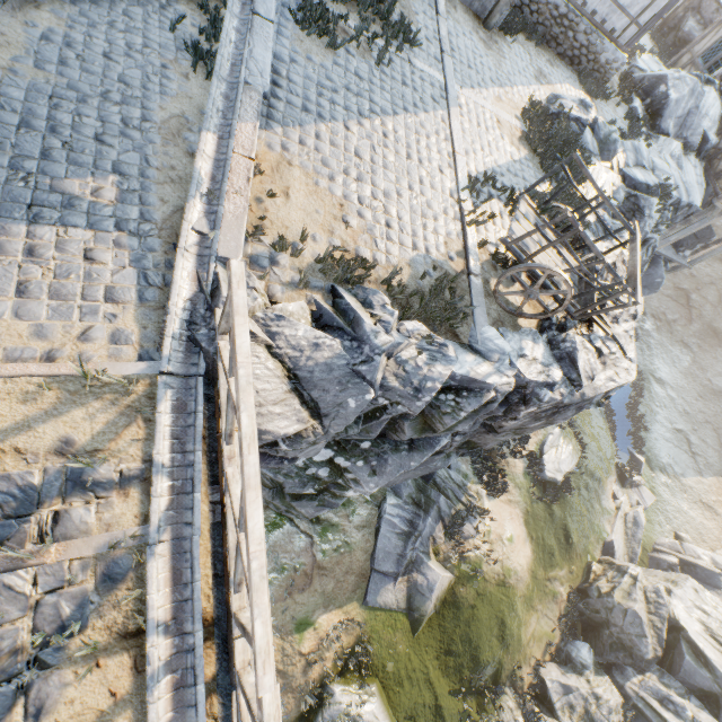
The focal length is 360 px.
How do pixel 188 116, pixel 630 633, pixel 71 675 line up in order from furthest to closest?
pixel 630 633 → pixel 188 116 → pixel 71 675

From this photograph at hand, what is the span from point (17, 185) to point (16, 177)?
124 mm

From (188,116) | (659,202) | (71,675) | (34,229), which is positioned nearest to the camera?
(71,675)

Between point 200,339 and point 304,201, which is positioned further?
point 304,201

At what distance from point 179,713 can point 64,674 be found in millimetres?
924

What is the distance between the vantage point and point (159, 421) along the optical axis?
340 centimetres

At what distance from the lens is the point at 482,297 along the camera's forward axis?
628 centimetres

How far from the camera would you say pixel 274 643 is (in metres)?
8.99

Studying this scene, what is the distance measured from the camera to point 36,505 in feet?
9.52

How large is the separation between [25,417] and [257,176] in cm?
387

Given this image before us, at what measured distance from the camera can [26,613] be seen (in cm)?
270

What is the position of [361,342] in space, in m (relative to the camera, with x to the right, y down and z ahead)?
(0.01, -0.23, 4.55)

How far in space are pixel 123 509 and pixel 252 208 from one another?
3763mm

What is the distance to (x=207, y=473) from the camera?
3514 millimetres

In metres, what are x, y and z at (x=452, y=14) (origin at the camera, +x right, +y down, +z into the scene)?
(2.39, -9.01, 9.38)

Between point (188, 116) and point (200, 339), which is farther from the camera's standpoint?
point (188, 116)

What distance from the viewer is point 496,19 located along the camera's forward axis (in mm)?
9766

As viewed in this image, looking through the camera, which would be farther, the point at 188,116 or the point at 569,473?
the point at 569,473

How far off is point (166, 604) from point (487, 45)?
13493mm

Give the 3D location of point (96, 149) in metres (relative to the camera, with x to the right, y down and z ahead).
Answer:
(-3.39, -2.71, 4.63)

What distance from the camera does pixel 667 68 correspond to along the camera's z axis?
18031 millimetres

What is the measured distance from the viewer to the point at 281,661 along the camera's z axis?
9.05m

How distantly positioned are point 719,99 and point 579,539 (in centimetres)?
1953
